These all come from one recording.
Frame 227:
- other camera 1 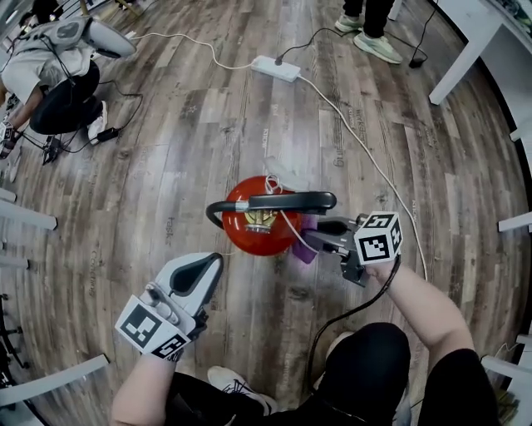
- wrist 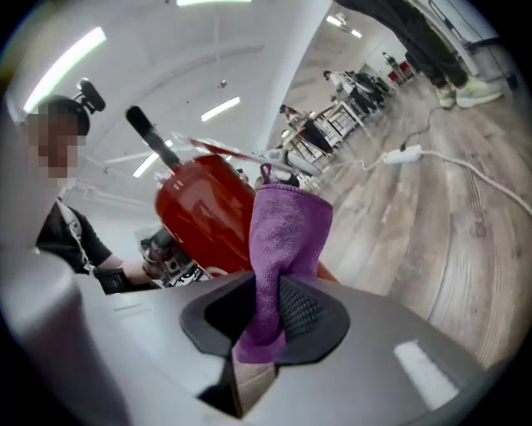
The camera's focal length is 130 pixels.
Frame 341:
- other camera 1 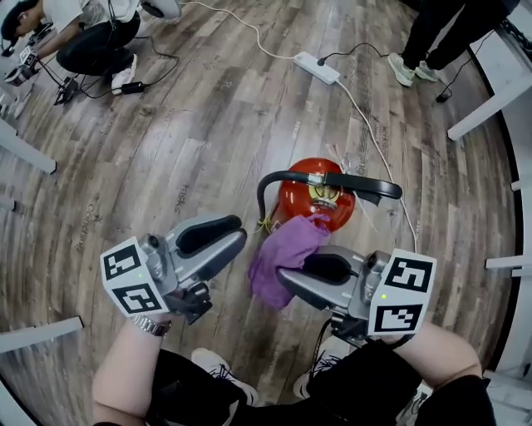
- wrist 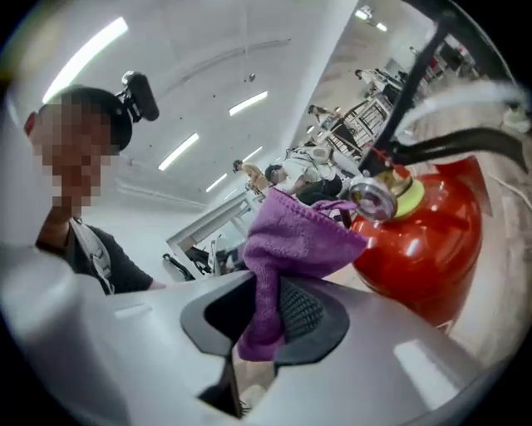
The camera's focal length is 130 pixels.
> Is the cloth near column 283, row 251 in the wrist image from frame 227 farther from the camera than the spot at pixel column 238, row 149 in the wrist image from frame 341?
No.
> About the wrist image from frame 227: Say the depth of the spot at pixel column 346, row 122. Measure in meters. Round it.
3.14
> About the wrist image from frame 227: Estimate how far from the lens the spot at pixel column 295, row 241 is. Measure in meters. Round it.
0.11
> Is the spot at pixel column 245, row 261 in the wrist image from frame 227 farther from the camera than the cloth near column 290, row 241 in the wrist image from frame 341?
Yes.
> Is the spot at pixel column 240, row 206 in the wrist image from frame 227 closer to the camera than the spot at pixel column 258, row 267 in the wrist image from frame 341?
No.
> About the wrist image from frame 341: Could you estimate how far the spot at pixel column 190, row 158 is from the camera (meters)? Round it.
3.86
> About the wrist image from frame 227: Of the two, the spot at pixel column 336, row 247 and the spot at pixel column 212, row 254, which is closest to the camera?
spot at pixel column 212, row 254
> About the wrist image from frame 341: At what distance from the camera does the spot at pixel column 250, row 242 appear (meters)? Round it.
0.11
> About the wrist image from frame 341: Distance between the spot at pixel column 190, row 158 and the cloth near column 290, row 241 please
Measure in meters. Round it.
5.04
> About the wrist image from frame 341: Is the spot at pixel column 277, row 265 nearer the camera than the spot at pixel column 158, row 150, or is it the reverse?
spot at pixel column 277, row 265
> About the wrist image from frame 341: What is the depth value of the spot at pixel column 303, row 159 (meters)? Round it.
1.13
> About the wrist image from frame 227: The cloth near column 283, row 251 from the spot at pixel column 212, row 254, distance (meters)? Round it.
0.09
